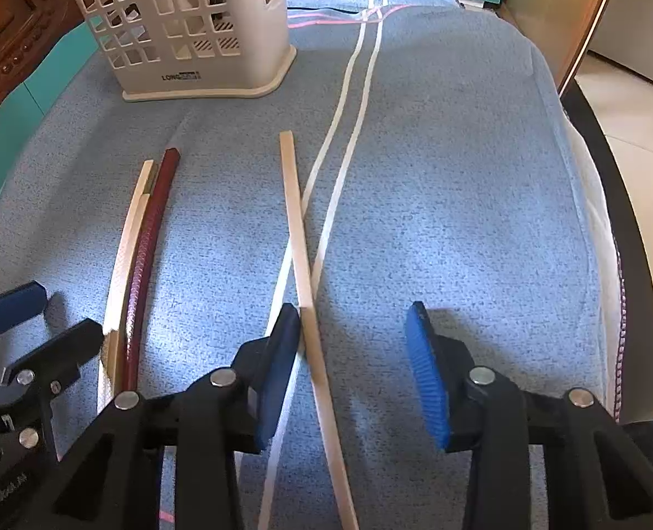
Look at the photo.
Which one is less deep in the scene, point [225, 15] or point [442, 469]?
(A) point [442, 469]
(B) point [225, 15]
A
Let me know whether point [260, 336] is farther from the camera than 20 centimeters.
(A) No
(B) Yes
A
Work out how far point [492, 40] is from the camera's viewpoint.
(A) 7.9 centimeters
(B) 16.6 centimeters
B
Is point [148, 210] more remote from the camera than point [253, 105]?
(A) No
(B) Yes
A
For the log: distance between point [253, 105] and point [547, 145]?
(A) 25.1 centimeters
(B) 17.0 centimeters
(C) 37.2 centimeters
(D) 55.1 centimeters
B
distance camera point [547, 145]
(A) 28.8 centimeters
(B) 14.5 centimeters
B
